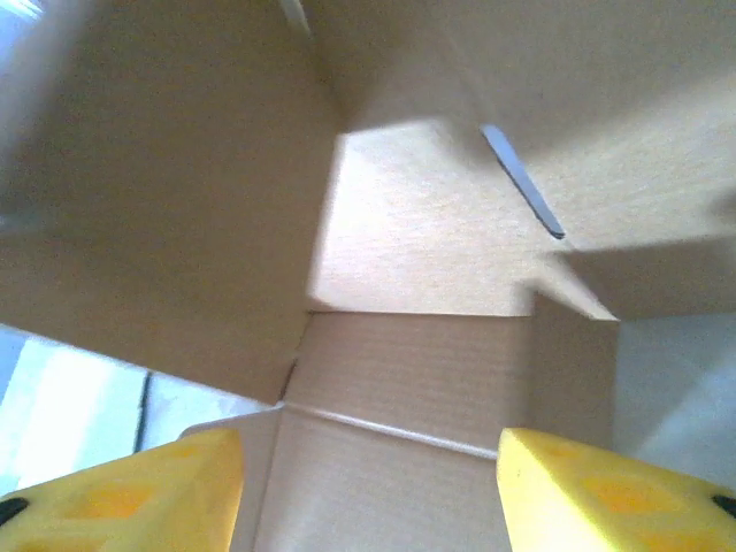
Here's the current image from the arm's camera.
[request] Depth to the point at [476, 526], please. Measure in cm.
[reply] 14.8
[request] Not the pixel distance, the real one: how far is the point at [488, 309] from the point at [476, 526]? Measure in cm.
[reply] 7.2
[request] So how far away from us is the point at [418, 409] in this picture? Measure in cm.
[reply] 17.5
